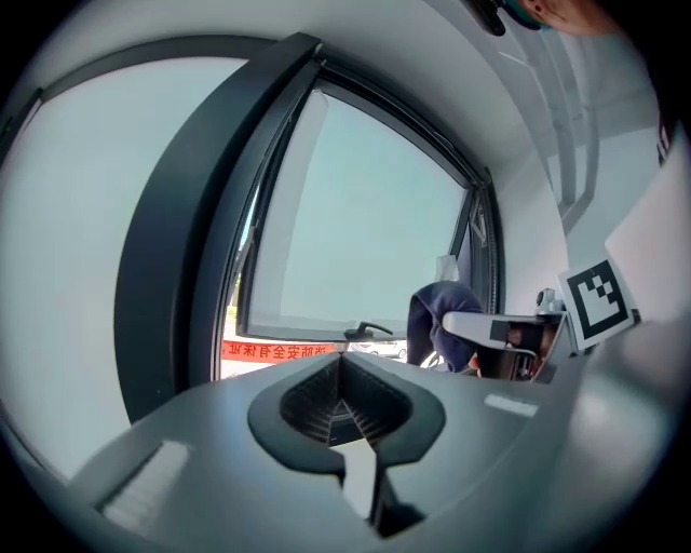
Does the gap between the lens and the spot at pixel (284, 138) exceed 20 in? no
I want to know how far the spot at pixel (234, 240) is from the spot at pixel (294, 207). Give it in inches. about 11.3 in
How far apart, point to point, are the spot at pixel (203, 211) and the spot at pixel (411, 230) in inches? about 24.6 in
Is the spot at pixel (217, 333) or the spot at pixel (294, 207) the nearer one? the spot at pixel (217, 333)
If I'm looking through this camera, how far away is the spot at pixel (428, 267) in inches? about 26.6 in
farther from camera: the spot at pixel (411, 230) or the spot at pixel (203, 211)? the spot at pixel (411, 230)
